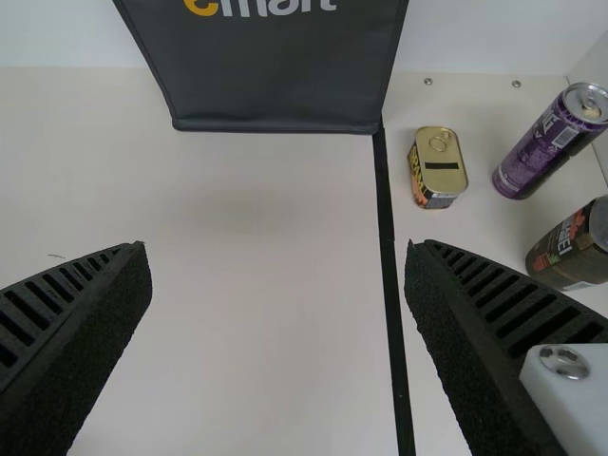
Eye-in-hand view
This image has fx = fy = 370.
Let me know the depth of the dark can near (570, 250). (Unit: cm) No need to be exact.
About 37 cm.
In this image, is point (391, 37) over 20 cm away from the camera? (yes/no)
Yes.
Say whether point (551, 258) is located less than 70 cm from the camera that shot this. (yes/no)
Yes.
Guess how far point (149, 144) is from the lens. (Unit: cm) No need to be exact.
Point (149, 144) sits about 53 cm away.
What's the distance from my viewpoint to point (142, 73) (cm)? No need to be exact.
Around 58 cm.
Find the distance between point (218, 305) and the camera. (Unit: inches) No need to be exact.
It's roughly 17 in from the lens.
